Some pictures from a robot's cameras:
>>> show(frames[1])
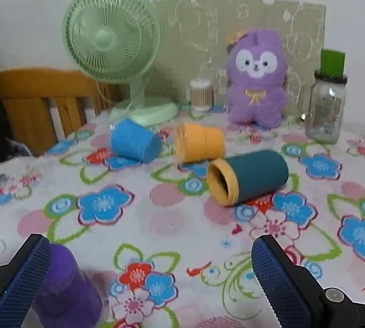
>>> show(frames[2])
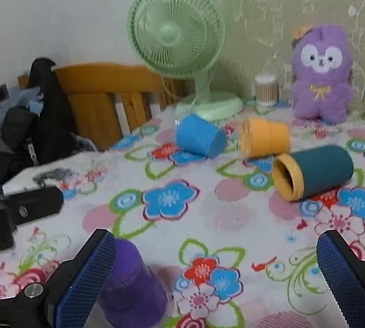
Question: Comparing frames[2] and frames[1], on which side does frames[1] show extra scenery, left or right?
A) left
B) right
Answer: B) right

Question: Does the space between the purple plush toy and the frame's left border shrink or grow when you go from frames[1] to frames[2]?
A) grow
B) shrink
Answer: A) grow

